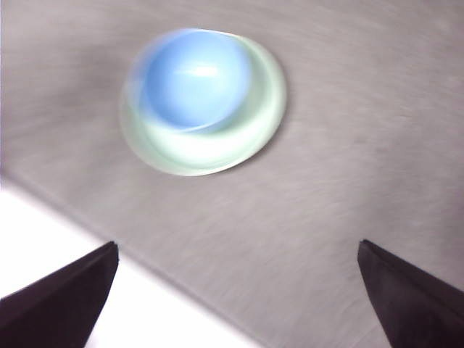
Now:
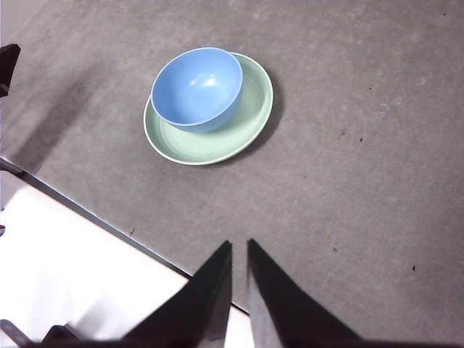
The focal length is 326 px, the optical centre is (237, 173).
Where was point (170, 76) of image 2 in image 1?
[161, 65]
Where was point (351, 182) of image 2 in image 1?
[370, 200]
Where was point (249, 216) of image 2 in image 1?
[254, 234]
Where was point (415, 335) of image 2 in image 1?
out of view
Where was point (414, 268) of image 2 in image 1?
hidden
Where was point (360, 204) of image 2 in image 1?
[379, 226]
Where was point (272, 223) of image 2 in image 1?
[281, 244]
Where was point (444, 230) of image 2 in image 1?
out of view
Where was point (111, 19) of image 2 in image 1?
out of view
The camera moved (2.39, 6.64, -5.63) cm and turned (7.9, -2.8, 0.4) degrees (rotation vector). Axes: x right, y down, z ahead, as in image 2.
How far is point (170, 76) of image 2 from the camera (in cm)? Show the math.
Same point in image 1: (161, 65)
Lens distortion: small
With the camera's turn undone = (161, 65) rotated by (-7.9, 2.8, -0.4) degrees = (179, 114)
Parallax in y = 114 − 76 = 38 px
Pixels from centre = 114 − 173 = -59 px
Depth = (focal length × move down − pixels from centre × move ahead) / parallax = (326 × 6.64 − (-59) × (-5.63)) / 38 = (2164.64 − 332.17) / 38 = 1832.47 / 38 = 48.2 cm
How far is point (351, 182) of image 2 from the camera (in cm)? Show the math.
Same point in image 1: (370, 200)
Lens distortion: small
With the camera's turn undone = (370, 200) rotated by (-7.9, 2.8, -0.4) degrees = (392, 246)
Parallax in y = 246 − 182 = 64 px
Pixels from centre = 246 − 173 = 73 px
Depth = (focal length × move down − pixels from centre × move ahead) / parallax = (326 × 6.64 − 73 × (-5.63)) / 64 = (2164.64 − (-410.99)) / 64 = 2575.63 / 64 = 40.2 cm
